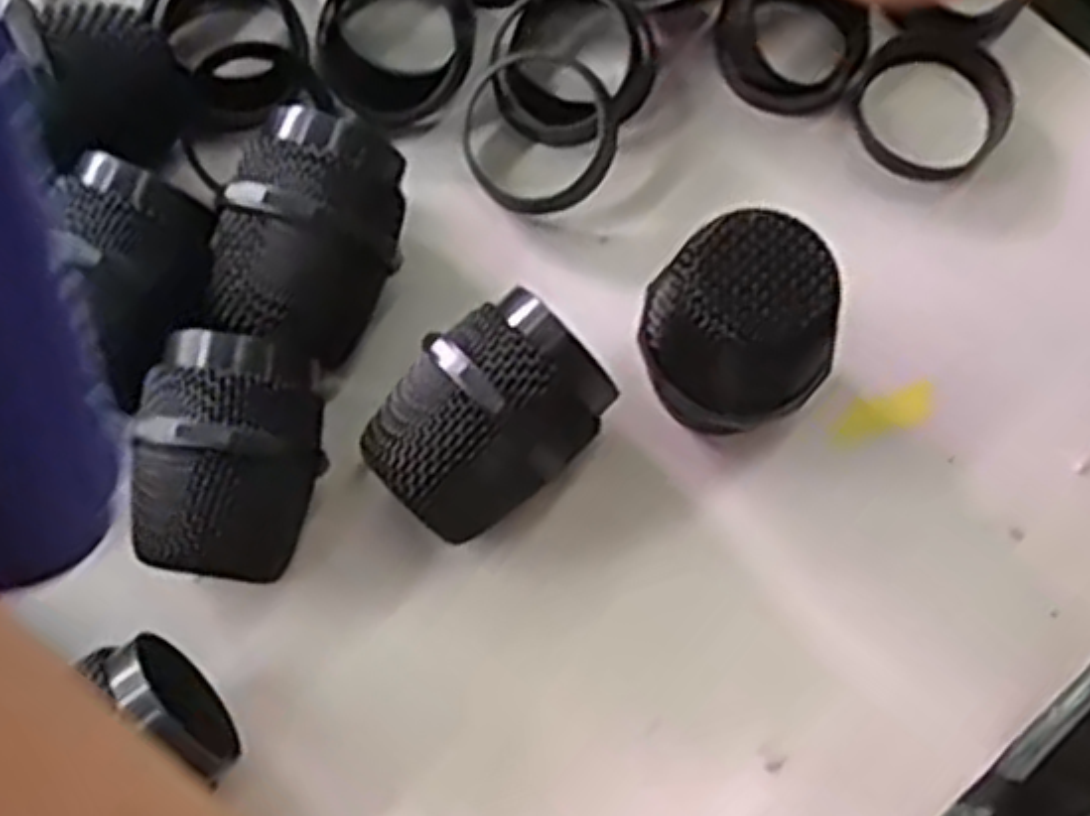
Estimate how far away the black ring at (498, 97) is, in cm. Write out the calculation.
Edges: (539, 50), (539, 219)
Real span: about 4.8 cm
Apparent span = 219 - 50 = 169 px
Focal length: about 1230 px
Depth = focal length * real span / apparent span = 1230 * 4.8 / 169 = 34.9 cm
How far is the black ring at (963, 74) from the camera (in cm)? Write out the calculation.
Edges: (846, 108), (1014, 108)
Real span: about 4.9 cm
Apparent span = 1014 - 846 = 168 px
Depth = focal length * real span / apparent span = 1230 * 4.9 / 168 = 35.9 cm
